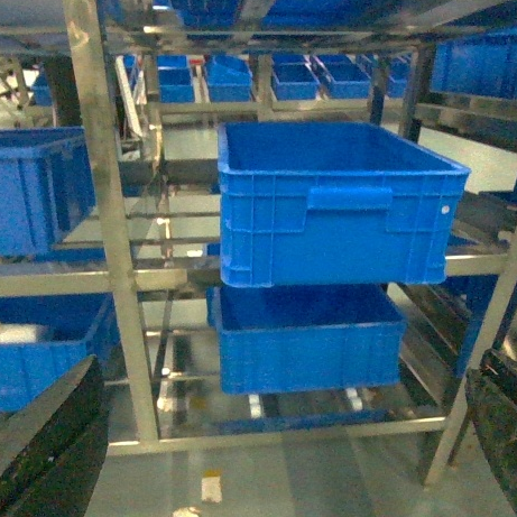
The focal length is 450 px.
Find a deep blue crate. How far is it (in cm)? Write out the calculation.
Position in the image: (299, 181)
Endpoints: (221, 204), (457, 204)
Span in pixels = 457 − 221 = 236 px
Actual span ≈ 30.7 cm
Distance = focal length × actual span ÷ span in pixels = 450 × 30.7 ÷ 236 = 58.5 cm
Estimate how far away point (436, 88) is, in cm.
136.6
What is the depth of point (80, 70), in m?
0.57
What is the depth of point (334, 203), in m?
0.55
